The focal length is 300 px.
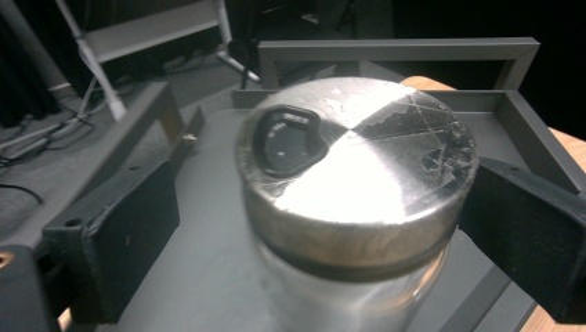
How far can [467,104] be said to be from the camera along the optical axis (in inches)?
9.07

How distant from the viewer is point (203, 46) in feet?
6.978

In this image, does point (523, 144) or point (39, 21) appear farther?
point (39, 21)

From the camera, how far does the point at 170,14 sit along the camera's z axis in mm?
1737

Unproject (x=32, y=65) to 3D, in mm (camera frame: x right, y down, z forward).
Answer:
(-1381, -533, 1577)

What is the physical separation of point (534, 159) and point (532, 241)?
0.145 meters

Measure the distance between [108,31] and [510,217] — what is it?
1913mm

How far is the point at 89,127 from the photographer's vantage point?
158.8cm

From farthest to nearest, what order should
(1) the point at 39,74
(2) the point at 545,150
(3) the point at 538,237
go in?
(1) the point at 39,74 > (2) the point at 545,150 > (3) the point at 538,237

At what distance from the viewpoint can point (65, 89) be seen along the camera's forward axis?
68.74 inches

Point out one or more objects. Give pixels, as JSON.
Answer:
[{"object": "black insert", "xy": [288, 139]}, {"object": "glass jar", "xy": [346, 296]}, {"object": "round metal lid", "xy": [355, 172]}]

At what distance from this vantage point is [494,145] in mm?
205

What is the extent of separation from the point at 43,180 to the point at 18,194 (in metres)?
0.098

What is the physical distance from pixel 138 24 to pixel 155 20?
97mm

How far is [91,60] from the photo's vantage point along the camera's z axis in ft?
4.717

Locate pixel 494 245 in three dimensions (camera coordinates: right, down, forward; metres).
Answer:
(0.051, 0.020, 0.076)

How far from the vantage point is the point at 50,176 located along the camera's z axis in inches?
52.56

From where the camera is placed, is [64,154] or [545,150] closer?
[545,150]
